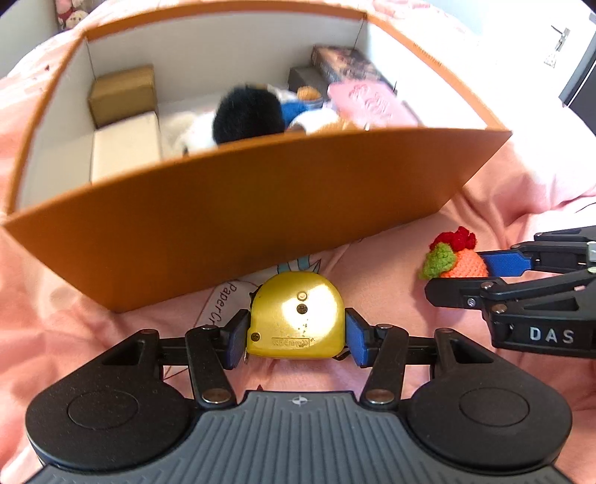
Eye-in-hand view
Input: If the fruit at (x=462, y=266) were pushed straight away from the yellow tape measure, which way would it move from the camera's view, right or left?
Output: right
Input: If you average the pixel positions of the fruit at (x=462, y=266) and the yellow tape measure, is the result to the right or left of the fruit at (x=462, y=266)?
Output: left
